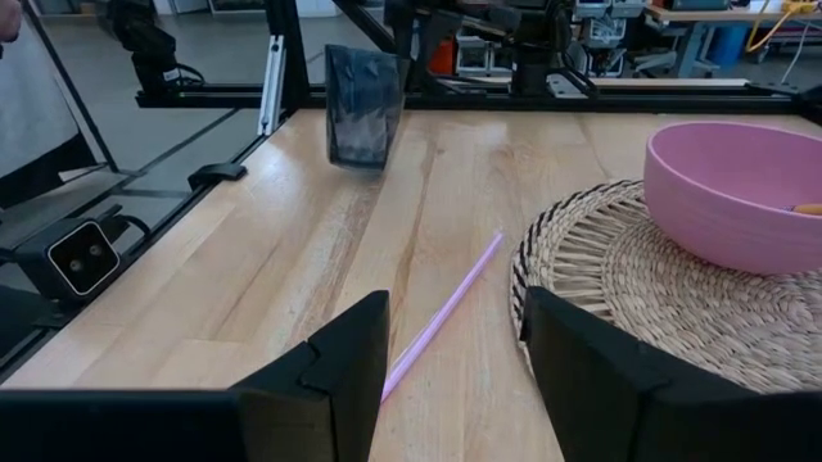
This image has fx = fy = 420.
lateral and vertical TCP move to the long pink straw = Left: 4 mm; down: 101 mm
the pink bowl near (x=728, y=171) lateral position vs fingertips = Right: 261 mm
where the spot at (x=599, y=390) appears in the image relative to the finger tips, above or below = Below
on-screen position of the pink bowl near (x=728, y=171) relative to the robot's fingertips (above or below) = Above
